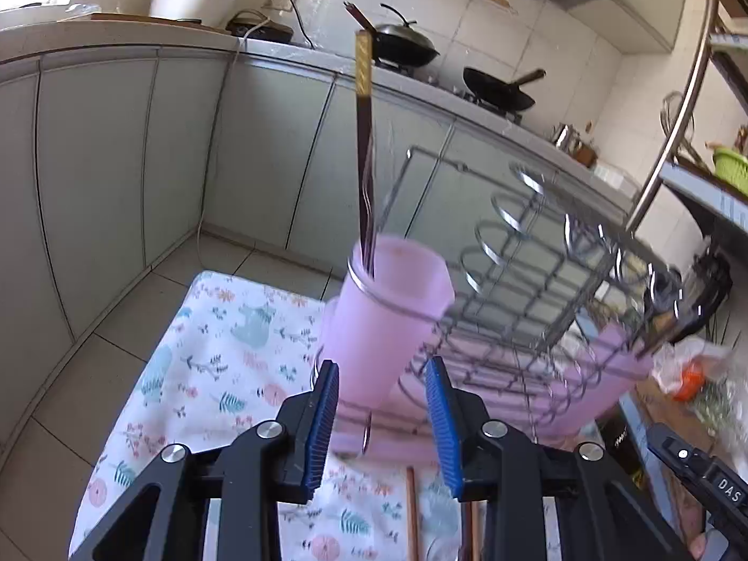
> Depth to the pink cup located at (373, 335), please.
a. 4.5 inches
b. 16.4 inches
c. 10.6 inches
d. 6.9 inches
d
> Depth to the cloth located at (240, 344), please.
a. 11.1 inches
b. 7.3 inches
a
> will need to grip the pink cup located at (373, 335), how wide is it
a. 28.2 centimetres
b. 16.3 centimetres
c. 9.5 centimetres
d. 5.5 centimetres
d
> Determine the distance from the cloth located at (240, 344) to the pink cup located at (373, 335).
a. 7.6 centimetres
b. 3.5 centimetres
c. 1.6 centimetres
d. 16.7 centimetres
d
